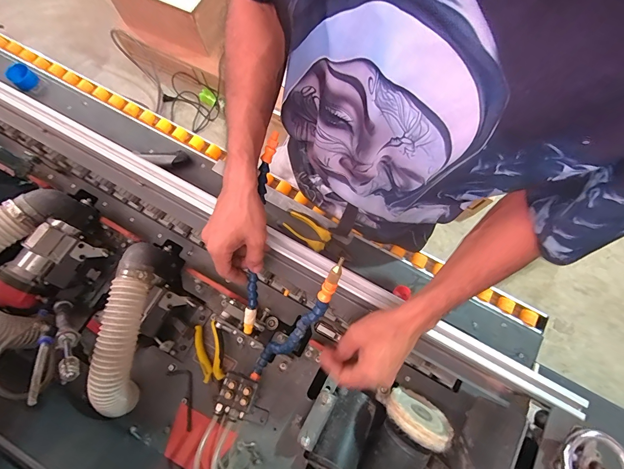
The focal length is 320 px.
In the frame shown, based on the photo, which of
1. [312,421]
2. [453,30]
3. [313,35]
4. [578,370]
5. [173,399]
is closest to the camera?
[453,30]

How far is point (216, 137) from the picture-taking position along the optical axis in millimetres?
1596

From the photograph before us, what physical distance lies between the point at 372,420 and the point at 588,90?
0.552 m

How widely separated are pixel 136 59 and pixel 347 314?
1610mm

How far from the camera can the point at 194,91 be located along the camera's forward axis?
162.7 cm

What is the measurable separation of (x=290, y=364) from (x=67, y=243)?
0.454 metres

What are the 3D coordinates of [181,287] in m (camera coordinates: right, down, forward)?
(-0.248, 0.102, 0.620)

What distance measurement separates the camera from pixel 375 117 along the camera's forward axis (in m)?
0.274

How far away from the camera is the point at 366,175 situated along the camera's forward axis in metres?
0.371

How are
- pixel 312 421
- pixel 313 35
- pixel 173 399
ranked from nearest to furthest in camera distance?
pixel 313 35
pixel 312 421
pixel 173 399

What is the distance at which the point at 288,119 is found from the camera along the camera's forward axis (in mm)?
410

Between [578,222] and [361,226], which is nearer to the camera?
[578,222]

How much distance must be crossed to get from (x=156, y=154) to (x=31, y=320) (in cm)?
37.6

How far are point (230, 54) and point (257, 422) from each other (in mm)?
564

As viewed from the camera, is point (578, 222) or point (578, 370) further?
point (578, 370)

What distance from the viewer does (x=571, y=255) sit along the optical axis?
1.068ft

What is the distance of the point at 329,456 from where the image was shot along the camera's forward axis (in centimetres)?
49.8

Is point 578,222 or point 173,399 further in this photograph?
point 173,399

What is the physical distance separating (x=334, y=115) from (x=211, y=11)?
141.3cm

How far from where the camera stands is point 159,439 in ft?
1.814

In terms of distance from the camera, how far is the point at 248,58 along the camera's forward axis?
1.293 ft

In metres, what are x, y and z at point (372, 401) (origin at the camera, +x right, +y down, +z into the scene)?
(0.107, 0.292, 0.570)

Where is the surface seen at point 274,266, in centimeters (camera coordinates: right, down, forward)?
(-6.0, 5.1, 51.4)
